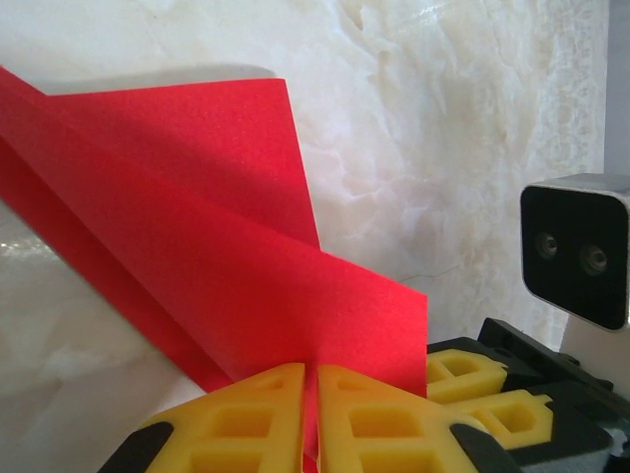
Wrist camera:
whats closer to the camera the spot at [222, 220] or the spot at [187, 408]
the spot at [187, 408]
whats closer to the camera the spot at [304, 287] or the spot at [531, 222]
the spot at [304, 287]
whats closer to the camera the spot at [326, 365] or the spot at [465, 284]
the spot at [326, 365]
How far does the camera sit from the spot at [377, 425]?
2.9 inches
